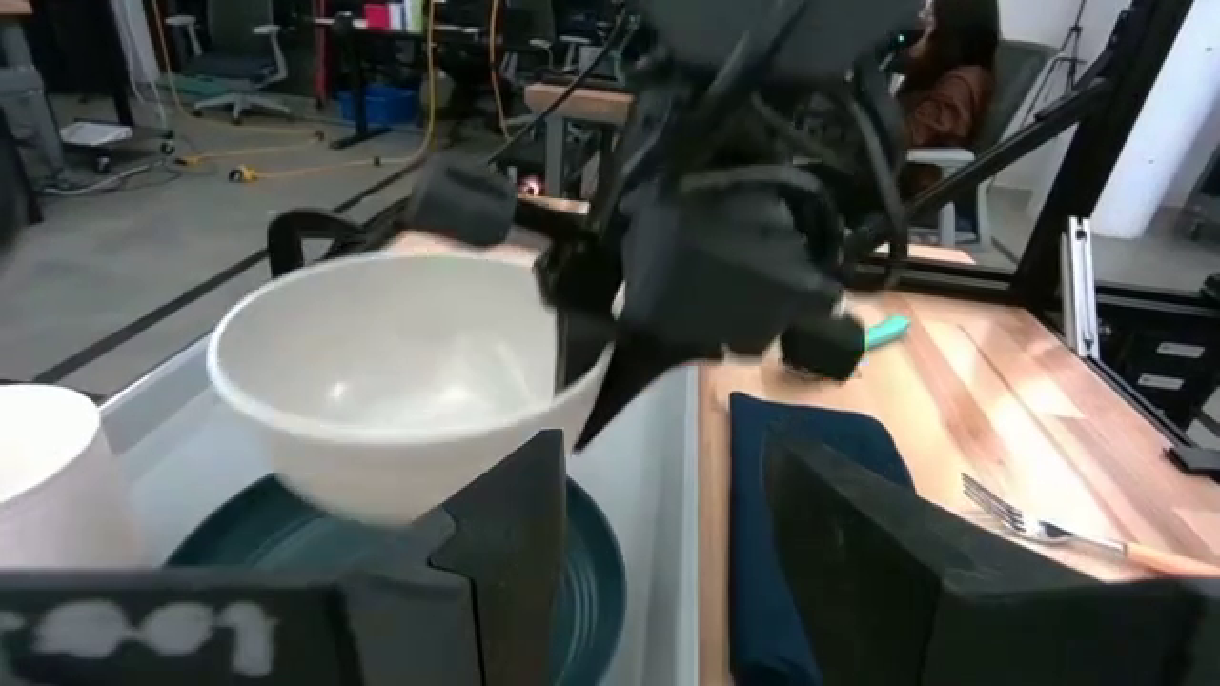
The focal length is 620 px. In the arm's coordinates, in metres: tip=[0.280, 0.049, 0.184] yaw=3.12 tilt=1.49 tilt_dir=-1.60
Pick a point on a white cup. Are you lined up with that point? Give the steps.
White cup: at (65, 504)
Going straight down, the gripper lands: below the picture
Offset right in the picture ≈ -0.206 m
Offset up in the picture ≈ 0.089 m
Picture right, in the arm's axes = (cos(yaw), sin(yaw)) = (cos(3.12), sin(3.12)) = (-1.000, 0.022)
Picture up, in the arm's axes = (-sin(yaw), cos(yaw)) = (-0.022, -1.000)
Move = offset right * picture right + offset up * picture up = -0.206 * (-1.000, 0.022) + 0.089 * (-0.022, -1.000) = (0.204, -0.094) m
Goal = tip + move = (0.280, 0.049) + (0.204, -0.094) = (0.484, -0.045) m
Distance to move = sqrt(0.204^2 + (-0.094)^2) = 0.225 m
Lined up (within 0.02 m)? 0.225 >= 0.02, so no
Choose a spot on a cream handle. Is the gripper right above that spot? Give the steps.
Cream handle: at (1163, 561)
Going straight down, the gripper lands: below the picture
Offset right in the picture ≈ 0.324 m
Offset up in the picture ≈ 0.180 m
Picture right, in the arm's axes = (cos(yaw), sin(yaw)) = (cos(3.12), sin(3.12)) = (-1.000, 0.022)
Picture up, in the arm's axes = (-sin(yaw), cos(yaw)) = (-0.022, -1.000)
Move = offset right * picture right + offset up * picture up = 0.324 * (-1.000, 0.022) + 0.180 * (-0.022, -1.000) = (-0.328, -0.173) m
Goal = tip + move = (0.280, 0.049) + (-0.328, -0.173) = (-0.048, -0.124) m
Distance to move = sqrt((-0.328)^2 + (-0.173)^2) = 0.371 m
Lined up (within 0.02 m)? 0.371 >= 0.02, so no
